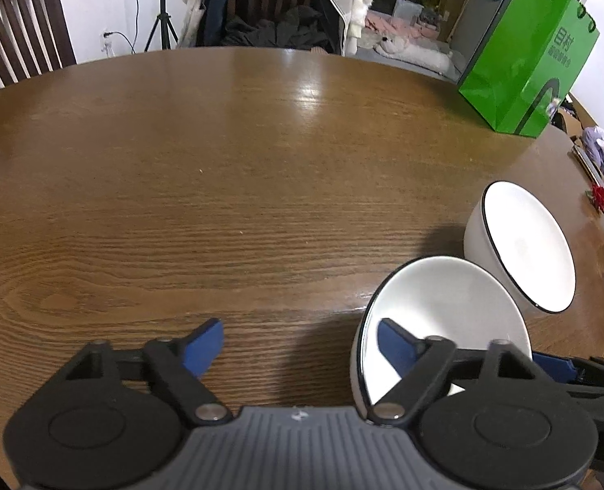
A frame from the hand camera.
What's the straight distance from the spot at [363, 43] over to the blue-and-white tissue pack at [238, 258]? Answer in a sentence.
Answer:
I'd need a view that shows the blue-and-white tissue pack, and this one doesn't.
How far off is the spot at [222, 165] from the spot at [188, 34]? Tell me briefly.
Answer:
Close to 961 millimetres.
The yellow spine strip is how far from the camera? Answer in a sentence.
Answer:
The camera can't see the yellow spine strip from here.
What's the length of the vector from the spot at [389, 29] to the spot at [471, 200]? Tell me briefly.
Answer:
~2947 millimetres
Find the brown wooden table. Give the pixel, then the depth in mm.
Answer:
[221, 160], 242 millimetres
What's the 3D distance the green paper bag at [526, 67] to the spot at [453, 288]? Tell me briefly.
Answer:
Around 384 millimetres, point to point.
